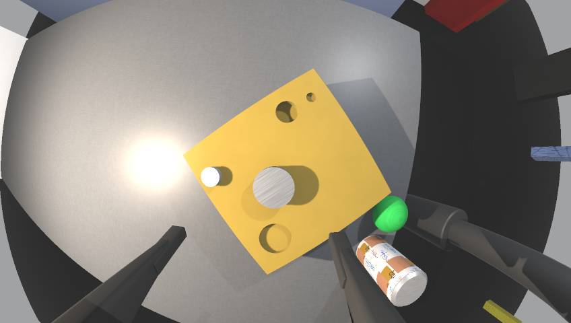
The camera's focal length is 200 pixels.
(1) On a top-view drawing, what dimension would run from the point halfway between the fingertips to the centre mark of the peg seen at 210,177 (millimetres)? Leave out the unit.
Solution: 65
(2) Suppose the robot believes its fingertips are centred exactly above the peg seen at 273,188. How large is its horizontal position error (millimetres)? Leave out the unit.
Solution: 17
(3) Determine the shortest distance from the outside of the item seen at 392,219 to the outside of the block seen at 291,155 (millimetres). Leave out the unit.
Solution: 25
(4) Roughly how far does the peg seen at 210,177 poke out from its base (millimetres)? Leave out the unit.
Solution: 10
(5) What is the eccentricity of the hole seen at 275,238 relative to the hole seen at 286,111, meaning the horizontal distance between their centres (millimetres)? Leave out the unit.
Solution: 145
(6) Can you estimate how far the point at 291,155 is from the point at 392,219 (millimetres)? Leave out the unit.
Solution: 169
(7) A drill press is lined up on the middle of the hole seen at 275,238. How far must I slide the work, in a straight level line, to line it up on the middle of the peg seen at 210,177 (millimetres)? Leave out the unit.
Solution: 101
